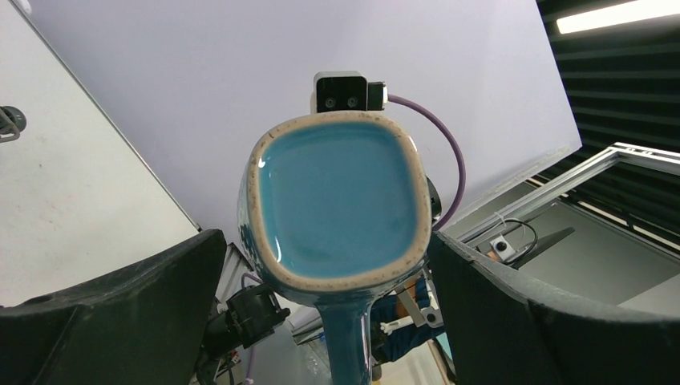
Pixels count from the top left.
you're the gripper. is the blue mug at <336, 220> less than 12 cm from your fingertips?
Yes.

